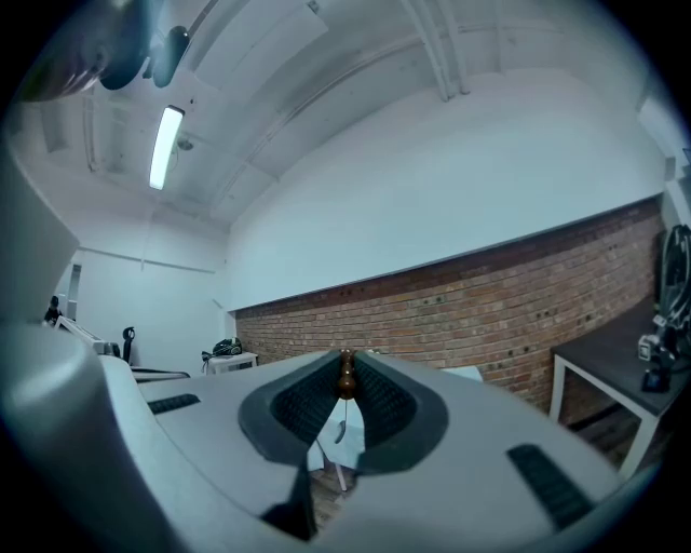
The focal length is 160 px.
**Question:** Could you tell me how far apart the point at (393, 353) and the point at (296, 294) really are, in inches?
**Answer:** 37.5in

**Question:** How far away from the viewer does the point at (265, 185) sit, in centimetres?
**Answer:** 207.4cm

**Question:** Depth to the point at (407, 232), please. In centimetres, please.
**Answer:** 96.1cm

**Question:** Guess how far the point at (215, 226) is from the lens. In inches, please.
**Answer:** 105.8in

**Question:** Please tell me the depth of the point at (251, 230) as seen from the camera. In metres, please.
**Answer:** 2.207m

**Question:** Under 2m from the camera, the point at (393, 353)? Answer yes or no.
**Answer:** yes

